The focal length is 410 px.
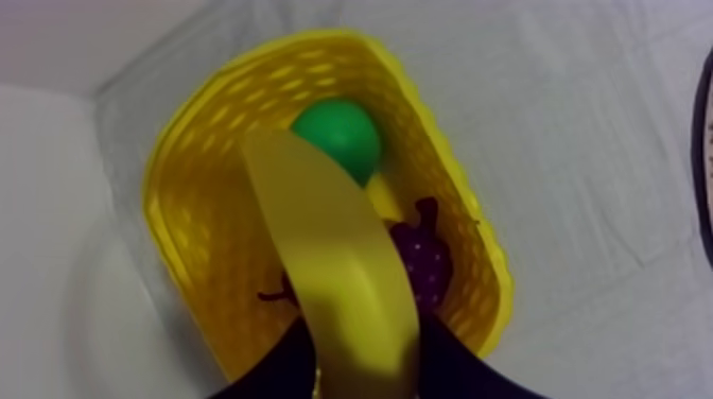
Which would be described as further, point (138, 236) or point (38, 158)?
point (138, 236)

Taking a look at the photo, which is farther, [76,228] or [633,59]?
[76,228]

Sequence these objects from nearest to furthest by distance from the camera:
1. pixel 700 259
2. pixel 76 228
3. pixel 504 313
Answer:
pixel 504 313 → pixel 700 259 → pixel 76 228

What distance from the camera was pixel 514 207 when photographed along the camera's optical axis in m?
0.311

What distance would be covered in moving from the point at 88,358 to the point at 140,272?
0.120 meters

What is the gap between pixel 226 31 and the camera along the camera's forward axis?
1.184ft

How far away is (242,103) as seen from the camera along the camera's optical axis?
10.38 inches

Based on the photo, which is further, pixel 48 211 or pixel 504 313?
pixel 48 211

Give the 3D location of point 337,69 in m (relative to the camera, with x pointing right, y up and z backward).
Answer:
(-0.012, 0.085, -0.253)

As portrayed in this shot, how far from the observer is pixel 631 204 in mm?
284

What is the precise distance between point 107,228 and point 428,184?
333mm

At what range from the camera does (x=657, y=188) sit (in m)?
0.276

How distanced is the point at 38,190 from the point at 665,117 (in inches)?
22.41

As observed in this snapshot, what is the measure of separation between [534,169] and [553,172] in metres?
0.016

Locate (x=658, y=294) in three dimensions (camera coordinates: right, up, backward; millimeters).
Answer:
(265, -80, -282)

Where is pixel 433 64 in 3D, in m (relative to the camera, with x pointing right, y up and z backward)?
(0.062, 0.112, -0.315)

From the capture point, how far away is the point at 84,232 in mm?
347

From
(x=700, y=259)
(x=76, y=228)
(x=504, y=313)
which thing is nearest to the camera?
(x=504, y=313)

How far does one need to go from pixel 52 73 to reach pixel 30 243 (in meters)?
0.181

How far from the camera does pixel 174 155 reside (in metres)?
0.258

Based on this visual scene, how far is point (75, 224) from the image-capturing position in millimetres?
340

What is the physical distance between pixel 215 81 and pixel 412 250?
0.170 meters

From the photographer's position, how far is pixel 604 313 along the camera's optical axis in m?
0.298
